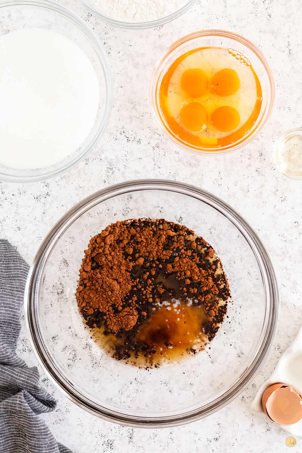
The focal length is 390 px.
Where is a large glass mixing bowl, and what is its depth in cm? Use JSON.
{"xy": [173, 379], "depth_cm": 44.6}
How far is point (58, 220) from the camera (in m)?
0.439
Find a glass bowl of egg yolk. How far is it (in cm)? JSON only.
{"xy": [212, 91], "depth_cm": 45.2}
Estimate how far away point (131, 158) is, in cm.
45.3
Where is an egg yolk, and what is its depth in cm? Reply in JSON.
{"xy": [194, 82], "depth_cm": 44.3}
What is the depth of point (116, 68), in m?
0.451
